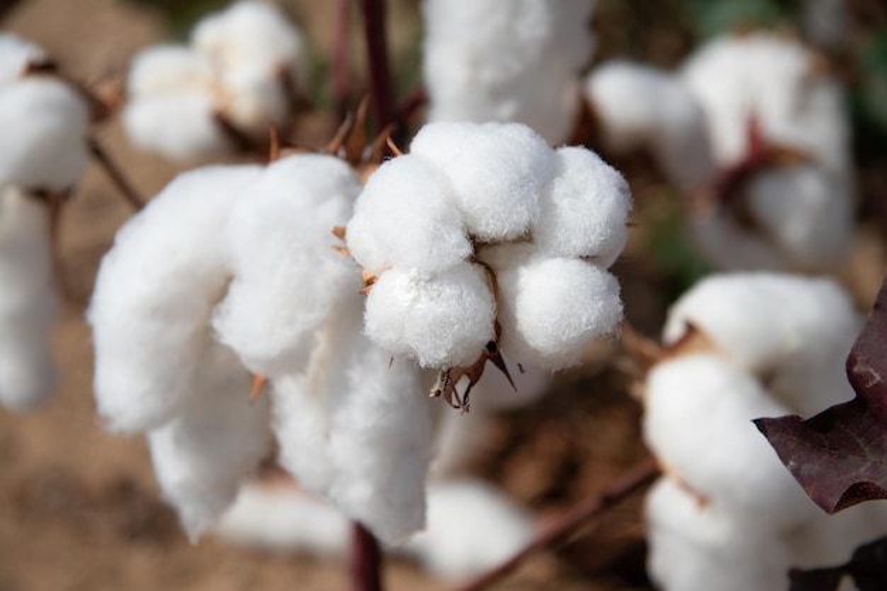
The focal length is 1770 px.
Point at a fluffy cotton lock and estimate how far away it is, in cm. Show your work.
Pixel: (160, 299)
Edge pixels: (118, 430), (206, 169)
Size in the image = √((206 - 118)² + (430 - 169)²) = 275 px
True size ≈ 6.0 cm
Depth = focal length · true size / size in the image = 1770 · 6.0 / 275 = 38.6 cm
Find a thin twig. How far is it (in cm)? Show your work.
Pixel: (115, 175)
Edge pixels: (89, 138), (140, 209)
Size in the image = √((140 - 89)² + (209 - 138)²) = 87 px
True size ≈ 2.4 cm
Depth = focal length · true size / size in the image = 1770 · 2.4 / 87 = 48.8 cm
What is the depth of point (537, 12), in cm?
44.8
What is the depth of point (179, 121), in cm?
51.9
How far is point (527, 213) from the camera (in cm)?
33.0
